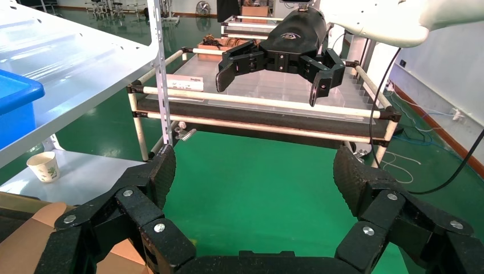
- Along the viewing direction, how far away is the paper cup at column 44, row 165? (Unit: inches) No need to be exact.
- 29 in
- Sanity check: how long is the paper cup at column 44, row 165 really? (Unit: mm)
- 93 mm
